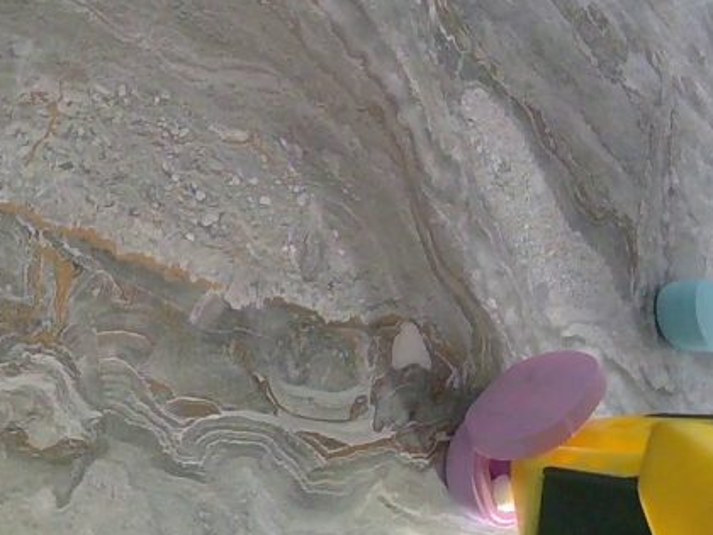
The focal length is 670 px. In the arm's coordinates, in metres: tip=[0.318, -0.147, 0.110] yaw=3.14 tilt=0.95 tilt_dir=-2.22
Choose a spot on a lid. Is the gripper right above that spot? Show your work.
Lid: pixel (533, 408)
Where the gripper would land: (56, 432)
Offset right in the image ≈ 0.150 m
Offset up in the image ≈ 0.004 m
Image right, in the arm's axes = (cos(yaw), sin(yaw)) = (cos(3.14), sin(3.14)) = (-1.000, 0.002)
Image up, in the arm's axes = (-sin(yaw), cos(yaw)) = (-0.002, -1.000)
Move = offset right · image right + offset up · image up = 0.150 · (-1.000, 0.002) + 0.004 · (-0.002, -1.000) = (-0.150, -0.004) m
Target = tip + move = (0.318, -0.147) + (-0.150, -0.004) = (0.168, -0.151) m
Distance to move = √((-0.150)² + (-0.004)²) = 0.150 m
Lined up (within 0.02 m)? 0.150 ≥ 0.02, so no
